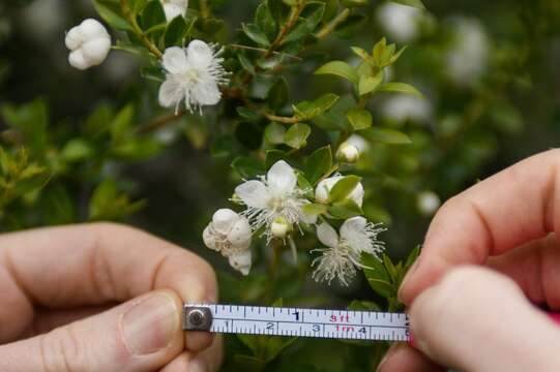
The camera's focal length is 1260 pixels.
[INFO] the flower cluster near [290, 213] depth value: 11.1 in.
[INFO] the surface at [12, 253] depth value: 12.6 in.
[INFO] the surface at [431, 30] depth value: 15.9 in.
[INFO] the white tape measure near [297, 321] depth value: 11.4 in.
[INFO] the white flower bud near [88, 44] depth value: 11.5 in.
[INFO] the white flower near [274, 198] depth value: 11.1 in.
